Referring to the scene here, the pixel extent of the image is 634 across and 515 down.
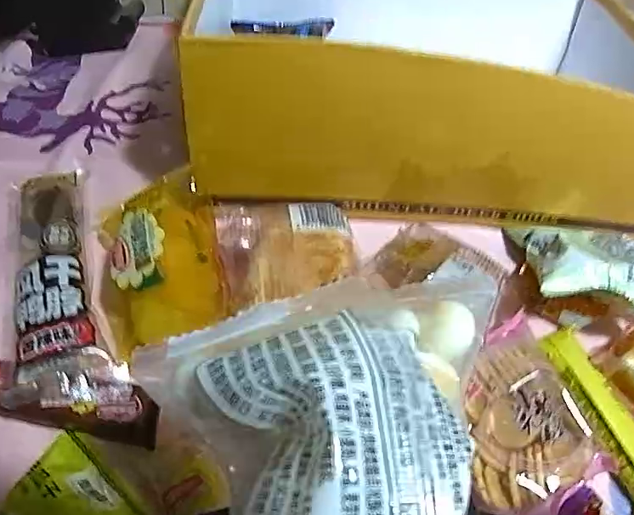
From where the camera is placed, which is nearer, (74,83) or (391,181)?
(391,181)

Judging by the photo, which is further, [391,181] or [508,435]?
[391,181]

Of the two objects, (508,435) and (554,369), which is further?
(554,369)

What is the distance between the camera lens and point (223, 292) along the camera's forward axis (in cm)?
24.0

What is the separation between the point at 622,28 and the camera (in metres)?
0.350

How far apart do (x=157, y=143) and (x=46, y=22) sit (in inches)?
8.30

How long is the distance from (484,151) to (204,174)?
6.11 inches

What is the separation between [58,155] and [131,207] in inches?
5.70

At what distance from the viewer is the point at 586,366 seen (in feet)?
0.807

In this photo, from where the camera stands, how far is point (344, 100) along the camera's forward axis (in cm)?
25.0

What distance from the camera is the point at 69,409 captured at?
21.8 cm

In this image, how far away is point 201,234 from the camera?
0.254 metres

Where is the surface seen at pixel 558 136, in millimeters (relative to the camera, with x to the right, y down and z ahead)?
(132, -71, 264)

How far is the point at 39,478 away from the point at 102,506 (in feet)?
0.115

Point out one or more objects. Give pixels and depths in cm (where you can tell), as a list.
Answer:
- blue packet (281, 27)
- yellow box (438, 140): 27.1 cm

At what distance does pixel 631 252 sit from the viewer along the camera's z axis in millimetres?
263

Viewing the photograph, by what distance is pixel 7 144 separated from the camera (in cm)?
35.5

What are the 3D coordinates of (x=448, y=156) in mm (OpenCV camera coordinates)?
(71, -57, 280)
